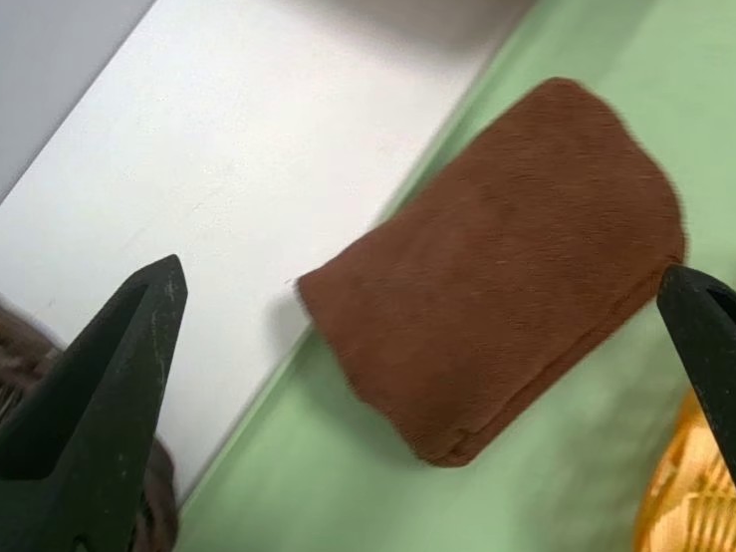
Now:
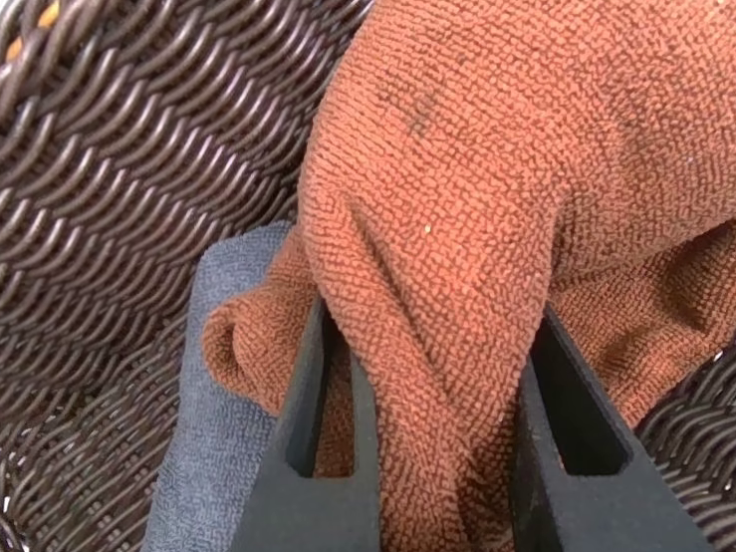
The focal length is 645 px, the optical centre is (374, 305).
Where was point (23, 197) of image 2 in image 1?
out of view
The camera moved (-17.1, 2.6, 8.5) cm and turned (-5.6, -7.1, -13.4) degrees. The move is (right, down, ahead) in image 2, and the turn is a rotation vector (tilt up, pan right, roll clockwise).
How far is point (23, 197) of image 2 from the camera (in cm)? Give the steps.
Match in image 1: out of view, so can't triangulate
Depth by eye ≈ 16.1 cm
